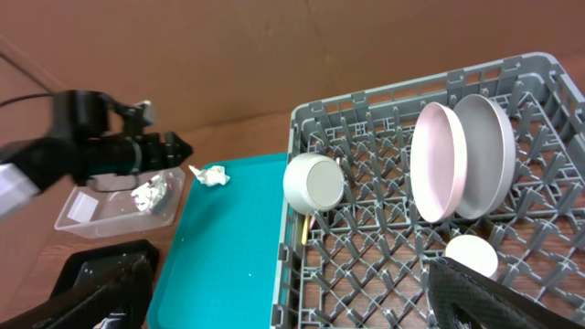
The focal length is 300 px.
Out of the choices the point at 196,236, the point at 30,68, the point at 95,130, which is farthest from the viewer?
the point at 30,68

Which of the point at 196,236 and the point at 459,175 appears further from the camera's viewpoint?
the point at 196,236

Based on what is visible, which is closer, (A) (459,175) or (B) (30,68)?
(A) (459,175)

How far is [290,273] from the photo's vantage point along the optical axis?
1.632ft

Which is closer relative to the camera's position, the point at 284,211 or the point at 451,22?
the point at 284,211

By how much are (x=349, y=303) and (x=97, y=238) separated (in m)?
0.72

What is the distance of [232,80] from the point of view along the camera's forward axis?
78.5cm

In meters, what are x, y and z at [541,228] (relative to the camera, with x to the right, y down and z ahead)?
(0.366, 0.096, 0.427)

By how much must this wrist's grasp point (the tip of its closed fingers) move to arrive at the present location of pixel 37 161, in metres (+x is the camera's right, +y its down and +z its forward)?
(-0.316, -0.037, 0.274)

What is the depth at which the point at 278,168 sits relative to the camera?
72.4 centimetres

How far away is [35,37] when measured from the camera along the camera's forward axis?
0.76 meters

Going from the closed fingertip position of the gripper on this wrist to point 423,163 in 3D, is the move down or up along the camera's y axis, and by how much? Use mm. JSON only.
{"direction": "up", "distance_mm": 35}

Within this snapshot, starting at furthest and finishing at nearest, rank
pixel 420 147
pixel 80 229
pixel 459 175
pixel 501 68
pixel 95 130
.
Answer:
pixel 80 229
pixel 501 68
pixel 420 147
pixel 95 130
pixel 459 175

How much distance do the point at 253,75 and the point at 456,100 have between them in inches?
18.62

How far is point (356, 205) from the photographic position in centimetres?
57.8

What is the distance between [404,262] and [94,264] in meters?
0.75

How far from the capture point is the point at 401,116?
0.66 meters

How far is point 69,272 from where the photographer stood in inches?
29.70

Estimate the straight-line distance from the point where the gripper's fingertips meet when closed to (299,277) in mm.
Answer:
467

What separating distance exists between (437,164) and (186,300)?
54.6 cm

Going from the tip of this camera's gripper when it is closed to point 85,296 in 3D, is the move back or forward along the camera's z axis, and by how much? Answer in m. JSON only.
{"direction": "back", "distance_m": 0.029}

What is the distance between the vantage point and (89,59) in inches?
31.32

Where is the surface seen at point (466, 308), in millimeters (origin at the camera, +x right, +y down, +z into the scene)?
(46, 38, 76)

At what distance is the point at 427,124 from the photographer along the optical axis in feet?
1.63

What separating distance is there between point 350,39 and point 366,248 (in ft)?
1.44

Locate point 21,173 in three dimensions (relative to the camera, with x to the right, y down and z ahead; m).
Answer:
(-0.324, 0.012, 0.354)

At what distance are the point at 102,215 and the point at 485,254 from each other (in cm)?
94.5
